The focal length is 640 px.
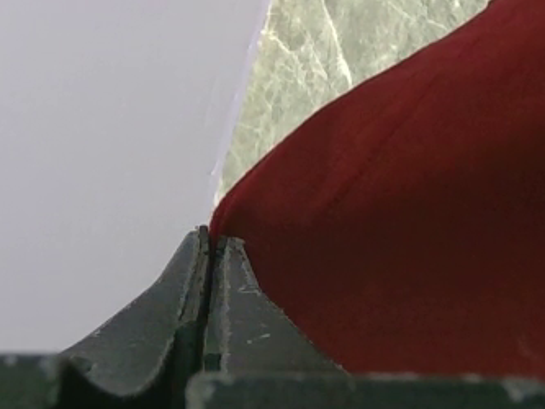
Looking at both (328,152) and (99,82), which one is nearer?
(328,152)

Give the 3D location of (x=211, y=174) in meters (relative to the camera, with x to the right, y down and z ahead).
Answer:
(-0.058, -0.029, 0.605)

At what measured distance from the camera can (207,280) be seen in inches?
4.57

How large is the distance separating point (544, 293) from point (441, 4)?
0.232 meters

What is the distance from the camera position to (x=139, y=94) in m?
0.525

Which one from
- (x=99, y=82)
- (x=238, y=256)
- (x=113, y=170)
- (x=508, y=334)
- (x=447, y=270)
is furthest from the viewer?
(x=113, y=170)

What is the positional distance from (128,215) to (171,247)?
0.213 feet

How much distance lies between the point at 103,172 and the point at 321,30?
0.218 meters

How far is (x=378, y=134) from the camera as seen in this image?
6.95 inches

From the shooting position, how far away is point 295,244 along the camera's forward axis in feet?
0.562

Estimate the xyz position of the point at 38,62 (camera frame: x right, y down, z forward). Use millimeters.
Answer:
(-175, -106, 467)

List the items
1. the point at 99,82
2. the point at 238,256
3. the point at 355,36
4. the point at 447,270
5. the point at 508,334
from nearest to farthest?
the point at 238,256, the point at 447,270, the point at 508,334, the point at 355,36, the point at 99,82

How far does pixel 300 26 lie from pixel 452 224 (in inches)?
13.67

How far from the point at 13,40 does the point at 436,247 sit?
37.3 cm

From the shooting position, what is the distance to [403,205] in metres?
0.180

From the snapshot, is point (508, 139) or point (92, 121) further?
point (92, 121)

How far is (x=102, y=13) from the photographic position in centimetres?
47.4

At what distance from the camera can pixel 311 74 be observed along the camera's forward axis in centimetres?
49.1

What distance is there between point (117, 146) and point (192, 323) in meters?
0.464

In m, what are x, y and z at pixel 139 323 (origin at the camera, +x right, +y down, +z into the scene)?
(-0.019, 0.017, 0.092)

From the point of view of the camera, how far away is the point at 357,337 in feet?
0.621

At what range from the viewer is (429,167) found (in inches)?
7.11

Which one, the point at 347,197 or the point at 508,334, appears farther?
the point at 508,334
